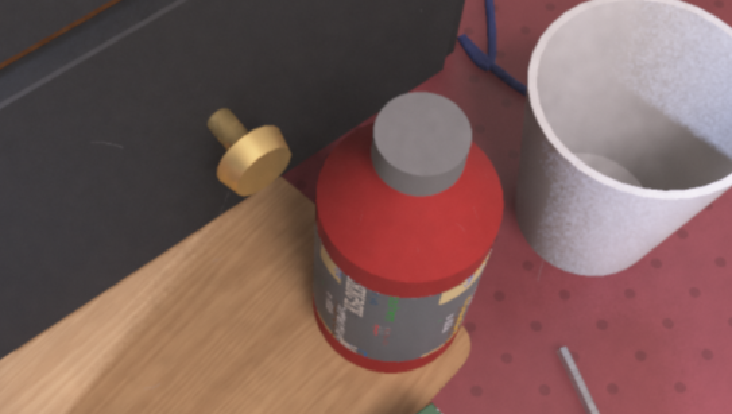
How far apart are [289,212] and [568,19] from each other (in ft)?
0.476

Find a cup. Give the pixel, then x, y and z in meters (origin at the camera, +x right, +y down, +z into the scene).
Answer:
(634, 126), at (0.115, -0.035, 0.455)

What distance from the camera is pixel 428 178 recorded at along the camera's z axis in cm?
31.5

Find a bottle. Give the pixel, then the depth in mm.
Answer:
(402, 233), 334 mm

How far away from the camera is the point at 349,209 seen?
0.340 meters

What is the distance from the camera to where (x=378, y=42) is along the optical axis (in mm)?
415

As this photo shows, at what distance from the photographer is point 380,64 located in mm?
431

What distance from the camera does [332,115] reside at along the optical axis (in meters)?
0.437

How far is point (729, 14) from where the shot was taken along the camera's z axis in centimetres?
52.4

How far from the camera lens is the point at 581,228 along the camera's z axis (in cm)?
40.7

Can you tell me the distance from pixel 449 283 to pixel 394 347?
0.057 metres

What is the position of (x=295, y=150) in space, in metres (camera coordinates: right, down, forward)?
(-0.030, -0.024, 0.439)

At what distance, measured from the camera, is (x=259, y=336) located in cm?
43.0

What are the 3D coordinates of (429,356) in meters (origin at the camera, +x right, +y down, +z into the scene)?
(0.025, 0.060, 0.419)
